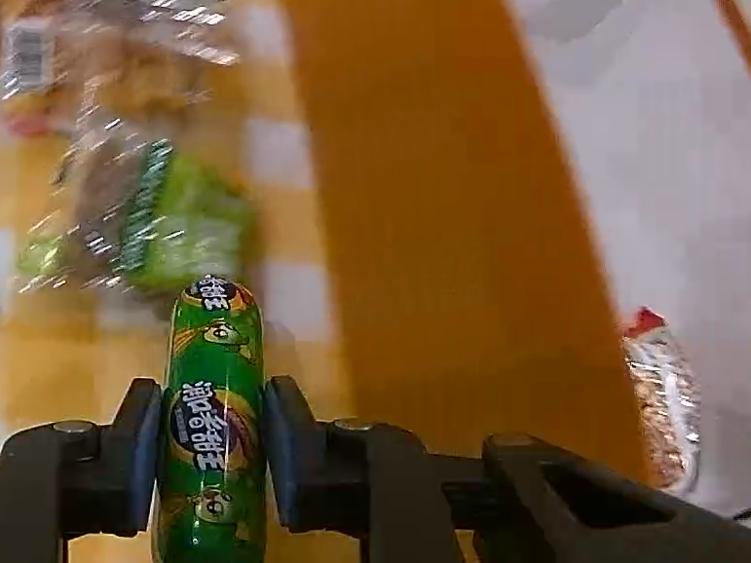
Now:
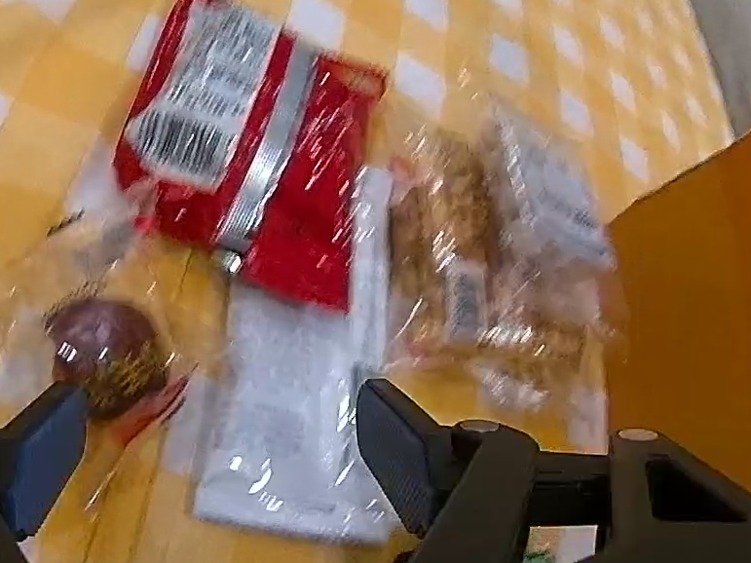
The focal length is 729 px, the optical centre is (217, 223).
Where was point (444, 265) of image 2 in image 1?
[8, 30]
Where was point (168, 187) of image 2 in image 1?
out of view
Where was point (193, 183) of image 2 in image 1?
out of view
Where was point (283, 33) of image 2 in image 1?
out of view
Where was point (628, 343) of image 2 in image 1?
[312, 64]
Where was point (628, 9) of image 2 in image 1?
out of view
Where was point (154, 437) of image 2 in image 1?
out of view
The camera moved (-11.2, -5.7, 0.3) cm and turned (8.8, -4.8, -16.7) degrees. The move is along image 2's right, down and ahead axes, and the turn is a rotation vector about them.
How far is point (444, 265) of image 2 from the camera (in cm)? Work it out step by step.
Match in image 1: (8, 30)
Lens distortion: too large to triangulate
Depth by eye ≈ 24.1 cm
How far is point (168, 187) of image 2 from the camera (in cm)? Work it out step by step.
Match in image 1: out of view, so can't triangulate
Depth by eye ≈ 21.7 cm
